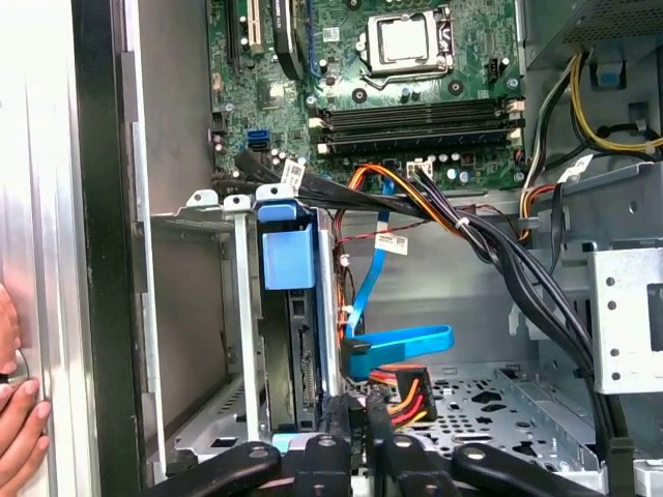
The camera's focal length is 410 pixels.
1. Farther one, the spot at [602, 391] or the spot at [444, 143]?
The spot at [444, 143]
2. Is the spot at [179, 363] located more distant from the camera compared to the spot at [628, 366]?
Yes
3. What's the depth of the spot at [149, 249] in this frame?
About 18.1cm
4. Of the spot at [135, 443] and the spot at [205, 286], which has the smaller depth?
The spot at [135, 443]
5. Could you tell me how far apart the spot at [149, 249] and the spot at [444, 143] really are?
About 22.2cm
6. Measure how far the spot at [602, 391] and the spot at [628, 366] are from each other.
About 1.5cm
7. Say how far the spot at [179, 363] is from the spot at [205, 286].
About 7.2cm
